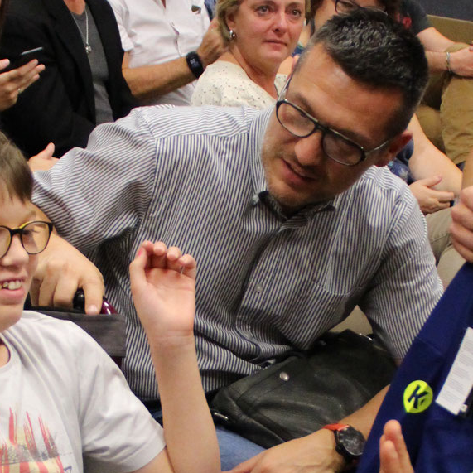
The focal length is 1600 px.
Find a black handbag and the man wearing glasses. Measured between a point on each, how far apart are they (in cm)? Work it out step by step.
Black handbag: at (303, 390), depth ≈ 227.2 cm
Man wearing glasses: at (261, 269), depth ≈ 225.8 cm
Offset in the image plane ≈ 18.1 cm
Depth offset = 227.2 − 225.8 = 1.4 cm
Straight-line distance = √(offset in the image plane² + depth offset²) = √(18.1² + 1.4²) = 18.2 cm
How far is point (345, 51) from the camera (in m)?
2.06
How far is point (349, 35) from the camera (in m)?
2.06
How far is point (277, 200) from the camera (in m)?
2.20
